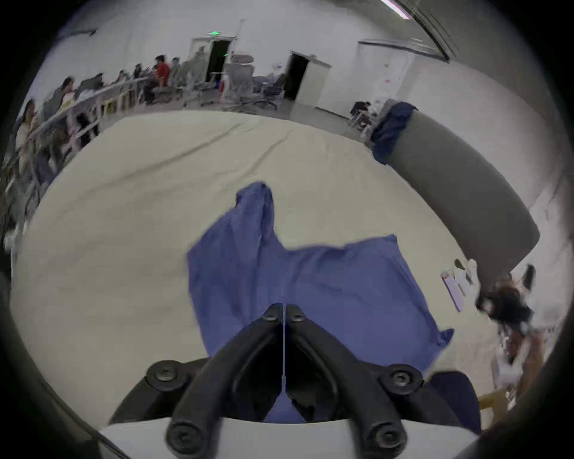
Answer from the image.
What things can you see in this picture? A blue garment, a pale table, a black gripper, a grey rounded panel, chairs, a railing, people and doorways
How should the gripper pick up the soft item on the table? Pinch a raised fold or an edge of the fabric gently and lift it slowly so it doesn't snag.
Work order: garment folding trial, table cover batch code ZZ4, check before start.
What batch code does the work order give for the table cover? The work order gives the table cover's batch code as ZZ4.
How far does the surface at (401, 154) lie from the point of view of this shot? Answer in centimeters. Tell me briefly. 97.4 centimetres.
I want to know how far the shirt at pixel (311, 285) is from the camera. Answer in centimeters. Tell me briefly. Depth: 29.9 centimetres.
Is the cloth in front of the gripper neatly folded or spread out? Spread out, a bit rumpled
